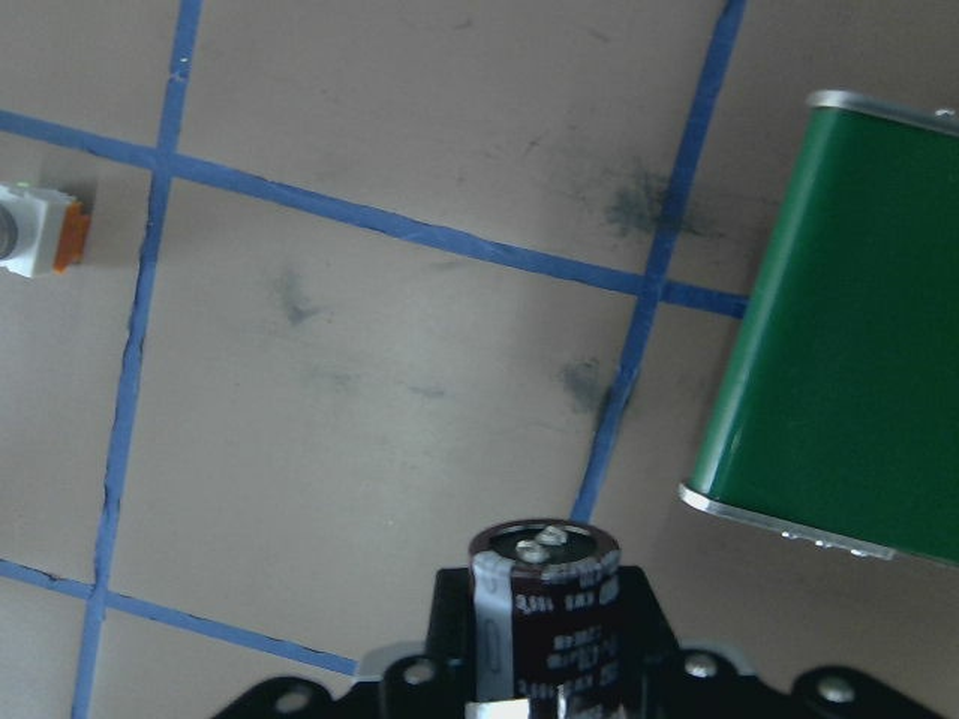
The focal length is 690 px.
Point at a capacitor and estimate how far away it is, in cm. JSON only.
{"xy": [544, 577], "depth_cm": 13.0}
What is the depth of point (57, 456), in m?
0.369
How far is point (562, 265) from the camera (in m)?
0.330
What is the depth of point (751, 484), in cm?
27.1
